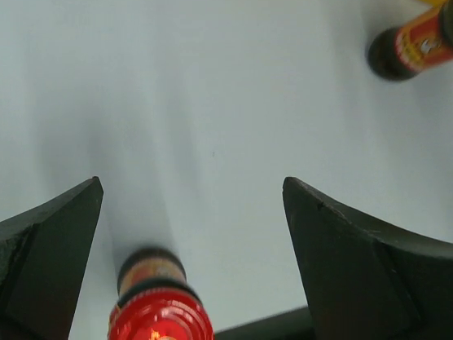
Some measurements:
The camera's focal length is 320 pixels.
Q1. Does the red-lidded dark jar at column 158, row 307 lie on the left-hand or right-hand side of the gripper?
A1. left

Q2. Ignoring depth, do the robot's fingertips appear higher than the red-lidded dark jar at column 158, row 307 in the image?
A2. yes

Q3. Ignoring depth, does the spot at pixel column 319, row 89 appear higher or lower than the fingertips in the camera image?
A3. higher

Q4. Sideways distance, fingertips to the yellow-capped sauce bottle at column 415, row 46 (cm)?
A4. right by 23.1 cm

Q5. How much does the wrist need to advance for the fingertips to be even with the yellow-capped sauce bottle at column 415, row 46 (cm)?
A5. about 20.4 cm

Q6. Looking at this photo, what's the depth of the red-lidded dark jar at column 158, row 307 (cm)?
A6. about 19.0 cm

